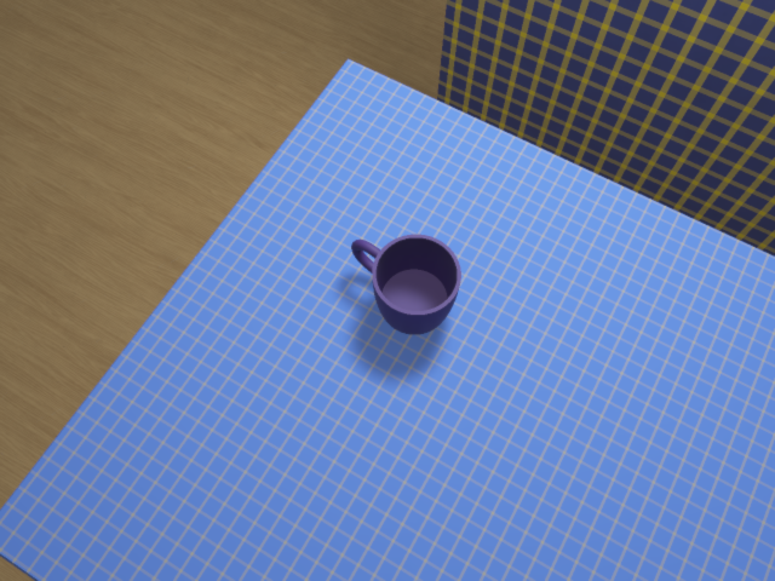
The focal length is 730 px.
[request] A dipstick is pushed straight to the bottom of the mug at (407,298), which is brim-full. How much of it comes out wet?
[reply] 5.8 cm.
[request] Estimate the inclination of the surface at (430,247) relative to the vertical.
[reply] 2°.
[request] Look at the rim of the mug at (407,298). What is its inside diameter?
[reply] 7.3 cm.
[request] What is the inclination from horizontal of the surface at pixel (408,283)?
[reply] 0°.
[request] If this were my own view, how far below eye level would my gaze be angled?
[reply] 66°.
